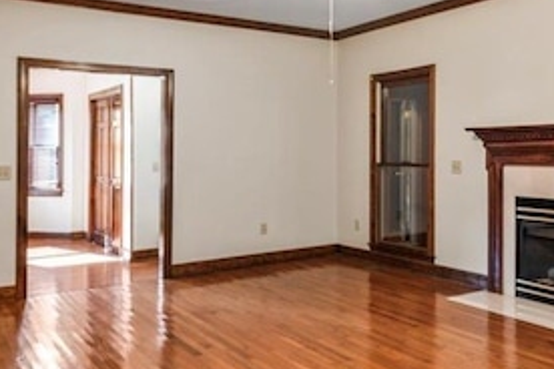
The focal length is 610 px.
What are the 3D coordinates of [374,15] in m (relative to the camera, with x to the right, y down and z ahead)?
(1.02, -1.75, 6.10)

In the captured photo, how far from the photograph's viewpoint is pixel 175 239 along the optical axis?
20.5 feet

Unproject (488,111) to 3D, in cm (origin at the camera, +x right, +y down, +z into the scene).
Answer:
(187, -65, 513)

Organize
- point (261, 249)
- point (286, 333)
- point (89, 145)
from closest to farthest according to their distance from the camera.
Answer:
point (286, 333) < point (261, 249) < point (89, 145)

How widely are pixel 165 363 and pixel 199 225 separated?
2.74 meters

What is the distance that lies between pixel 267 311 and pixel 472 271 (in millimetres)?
1908

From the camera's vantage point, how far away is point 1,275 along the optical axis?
18.1 feet

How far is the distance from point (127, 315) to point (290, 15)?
129 inches

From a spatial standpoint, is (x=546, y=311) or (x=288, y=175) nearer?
(x=546, y=311)

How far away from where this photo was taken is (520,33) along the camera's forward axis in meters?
4.76

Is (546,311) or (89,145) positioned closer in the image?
(546,311)

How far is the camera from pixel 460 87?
5.41m

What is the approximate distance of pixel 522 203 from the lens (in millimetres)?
4745

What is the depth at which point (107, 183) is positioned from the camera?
8238mm

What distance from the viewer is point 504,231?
16.1 feet

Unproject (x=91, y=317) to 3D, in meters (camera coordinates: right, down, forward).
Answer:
(-1.33, 0.97, 4.83)

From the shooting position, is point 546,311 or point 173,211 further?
point 173,211

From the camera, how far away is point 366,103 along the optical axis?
665cm

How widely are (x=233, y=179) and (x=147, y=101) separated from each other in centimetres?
152

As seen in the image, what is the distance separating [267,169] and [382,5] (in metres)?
2.19

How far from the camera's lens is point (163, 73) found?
6.13 m

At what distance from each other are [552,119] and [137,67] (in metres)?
3.83

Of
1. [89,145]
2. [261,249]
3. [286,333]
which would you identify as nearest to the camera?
[286,333]
